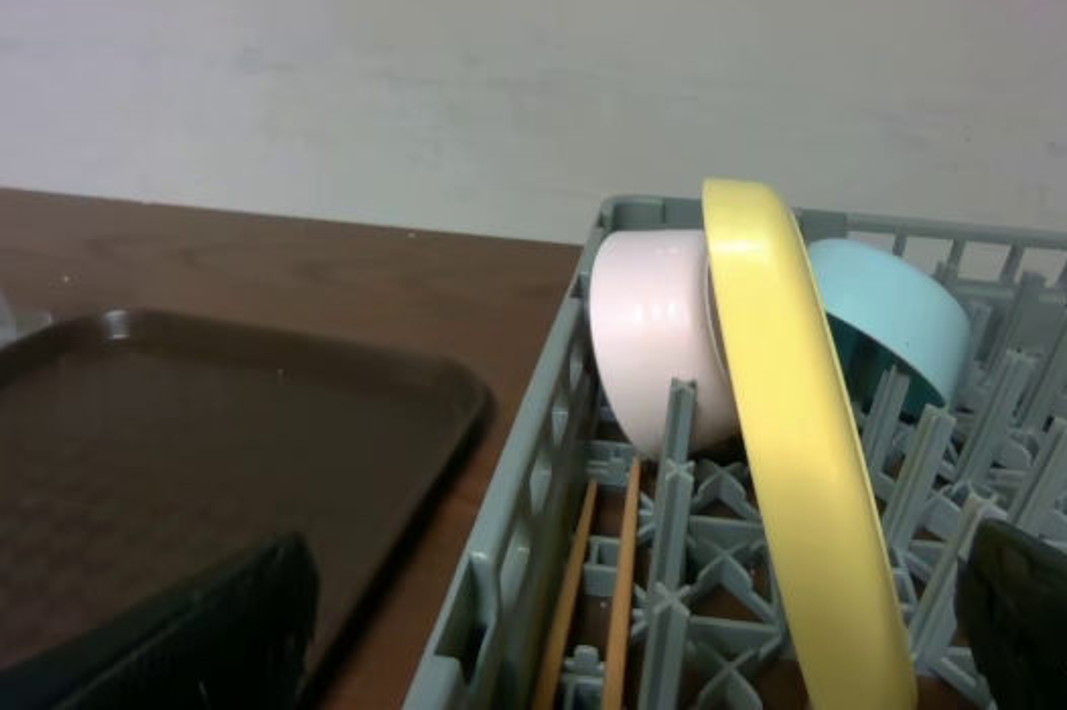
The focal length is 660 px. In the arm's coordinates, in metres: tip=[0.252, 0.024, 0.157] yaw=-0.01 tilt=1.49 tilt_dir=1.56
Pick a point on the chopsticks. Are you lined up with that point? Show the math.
Chopsticks: pixel (623, 589)
Spot straight below the gripper: below the image
Gap right in the image ≈ 0.003 m
Gap up in the image ≈ 0.121 m
Image right, in the arm's axes = (cos(yaw), sin(yaw)) = (cos(-0.01), sin(-0.01)) = (1.000, -0.010)
Image up, in the arm's axes = (-sin(yaw), cos(yaw)) = (0.010, 1.000)
Move = gap right × image right + gap up × image up = 0.003 × (1.000, -0.010) + 0.121 × (0.010, 1.000) = (0.004, 0.121) m
Target = tip + move = (0.252, 0.024) + (0.004, 0.121) = (0.256, 0.145) m
Length of the move = √(0.004² + 0.121²) = 0.121 m
Lined up (within 0.02 m)? 0.121 ≥ 0.02, so no
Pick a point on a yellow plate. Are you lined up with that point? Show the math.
Yellow plate: pixel (784, 404)
Spot straight below the gripper: below the image
Gap right in the image ≈ 0.033 m
Gap up in the image ≈ 0.047 m
Image right, in the arm's axes = (cos(yaw), sin(yaw)) = (cos(-0.01), sin(-0.01)) = (1.000, -0.010)
Image up, in the arm's axes = (-sin(yaw), cos(yaw)) = (0.010, 1.000)
Move = gap right × image right + gap up × image up = 0.033 × (1.000, -0.010) + 0.047 × (0.010, 1.000) = (0.033, 0.047) m
Target = tip + move = (0.252, 0.024) + (0.033, 0.047) = (0.285, 0.071) m
Length of the move = √(0.033² + 0.047²) = 0.057 m
Lined up (within 0.02 m)? 0.057 ≥ 0.02, so no
